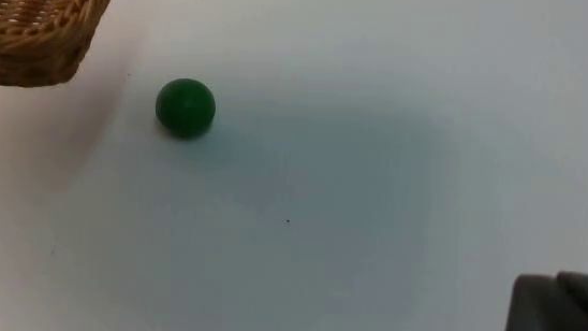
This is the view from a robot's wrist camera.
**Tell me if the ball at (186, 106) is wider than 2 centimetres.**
yes

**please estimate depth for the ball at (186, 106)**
47.9 centimetres

